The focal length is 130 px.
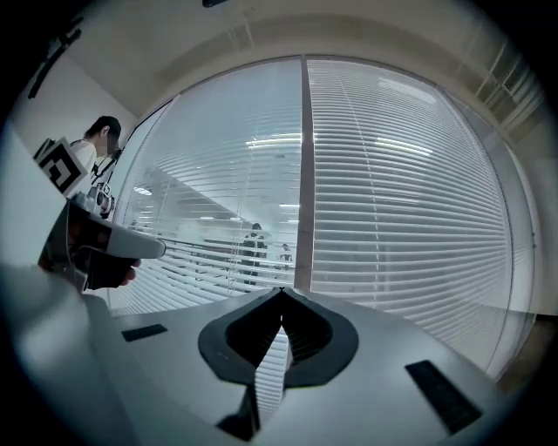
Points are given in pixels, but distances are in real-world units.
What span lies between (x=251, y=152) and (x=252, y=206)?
173 mm

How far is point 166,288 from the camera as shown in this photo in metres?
0.297

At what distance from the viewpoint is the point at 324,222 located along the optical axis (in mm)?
266

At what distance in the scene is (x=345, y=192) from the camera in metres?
0.275

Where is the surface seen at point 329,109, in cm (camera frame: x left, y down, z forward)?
(-16.4, -37.8, 34.9)

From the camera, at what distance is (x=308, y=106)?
1.169ft

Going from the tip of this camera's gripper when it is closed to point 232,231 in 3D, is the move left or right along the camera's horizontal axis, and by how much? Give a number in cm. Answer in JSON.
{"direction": "left", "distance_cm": 10.9}

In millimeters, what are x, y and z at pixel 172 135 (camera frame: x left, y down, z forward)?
(541, -431, 479)

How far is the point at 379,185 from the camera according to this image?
263 millimetres

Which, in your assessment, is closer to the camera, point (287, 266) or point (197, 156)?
point (287, 266)

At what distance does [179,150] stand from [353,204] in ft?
2.156

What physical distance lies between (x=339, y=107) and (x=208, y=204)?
0.527 meters

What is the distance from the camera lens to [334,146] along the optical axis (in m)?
0.307

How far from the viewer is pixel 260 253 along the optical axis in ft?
0.933

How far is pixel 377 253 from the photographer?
0.231m

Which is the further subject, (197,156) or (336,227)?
(197,156)

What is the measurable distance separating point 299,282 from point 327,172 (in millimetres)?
252

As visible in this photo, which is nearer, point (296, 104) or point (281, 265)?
point (281, 265)

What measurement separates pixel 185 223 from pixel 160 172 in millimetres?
315

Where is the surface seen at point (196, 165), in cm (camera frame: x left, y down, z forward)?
(28.3, -19.1, 38.4)

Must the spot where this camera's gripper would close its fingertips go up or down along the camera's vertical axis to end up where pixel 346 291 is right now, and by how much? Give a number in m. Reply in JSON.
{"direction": "down", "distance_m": 0.085}

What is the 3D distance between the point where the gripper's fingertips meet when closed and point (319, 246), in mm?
173

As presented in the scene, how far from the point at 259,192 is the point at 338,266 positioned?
242mm

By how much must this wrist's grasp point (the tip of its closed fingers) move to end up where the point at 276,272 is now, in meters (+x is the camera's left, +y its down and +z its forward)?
(0.000, 0.054, 0.159)

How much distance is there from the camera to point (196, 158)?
39.1 centimetres
